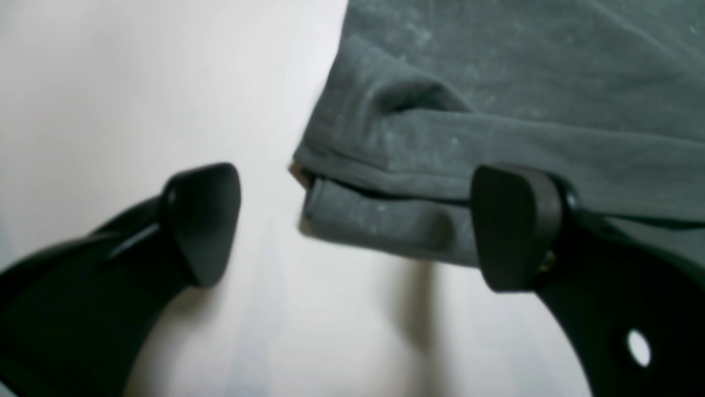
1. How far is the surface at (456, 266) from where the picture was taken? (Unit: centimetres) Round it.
14 centimetres
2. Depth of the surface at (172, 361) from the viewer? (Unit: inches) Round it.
5 inches
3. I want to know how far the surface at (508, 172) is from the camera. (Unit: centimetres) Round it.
7 centimetres
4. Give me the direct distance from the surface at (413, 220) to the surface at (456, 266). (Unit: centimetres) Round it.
3 centimetres
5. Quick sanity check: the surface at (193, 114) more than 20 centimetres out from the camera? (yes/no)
no
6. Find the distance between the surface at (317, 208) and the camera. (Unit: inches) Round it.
5 inches
